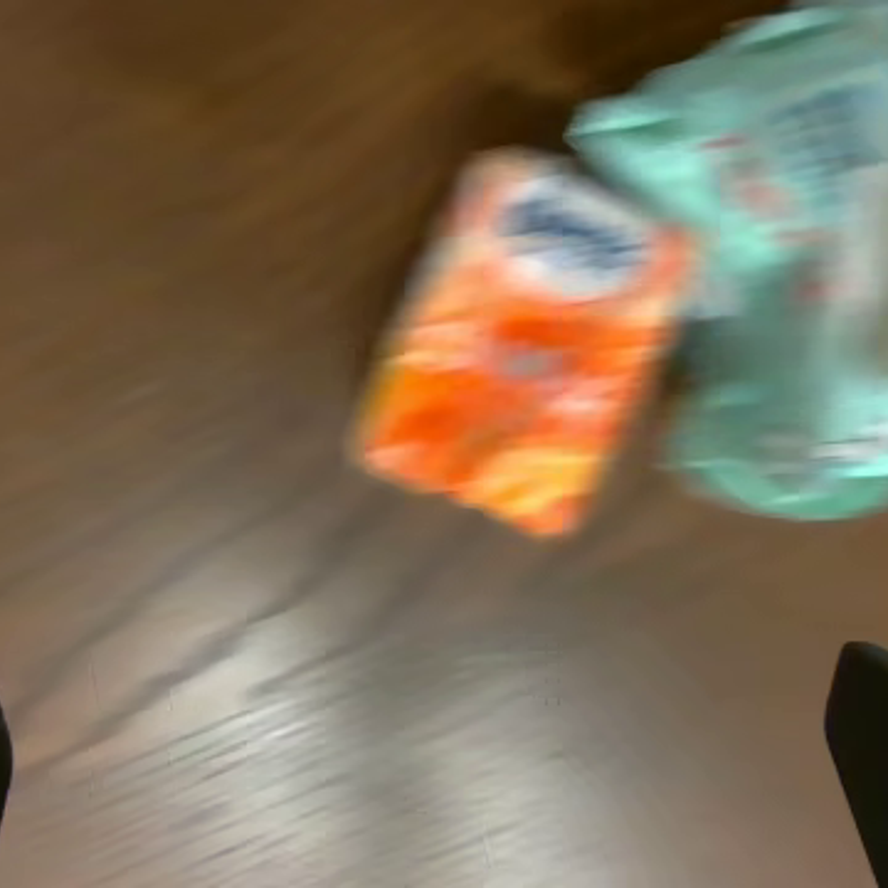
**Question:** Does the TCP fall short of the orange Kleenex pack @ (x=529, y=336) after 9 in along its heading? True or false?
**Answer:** False

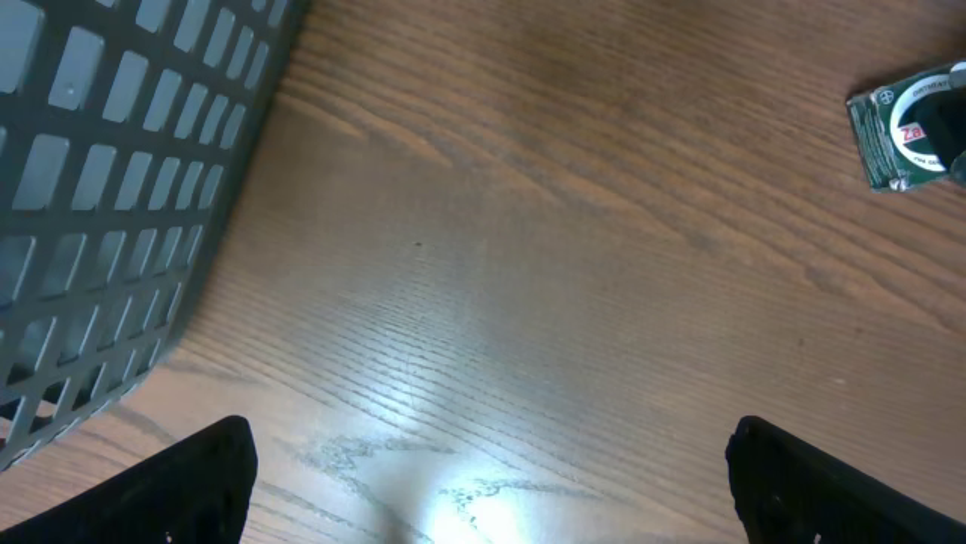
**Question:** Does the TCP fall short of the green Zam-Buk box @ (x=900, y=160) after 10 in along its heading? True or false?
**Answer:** False

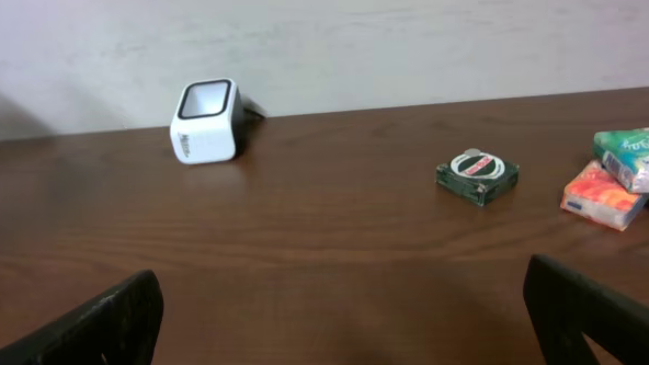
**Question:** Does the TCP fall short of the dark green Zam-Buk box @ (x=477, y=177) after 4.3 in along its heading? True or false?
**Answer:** True

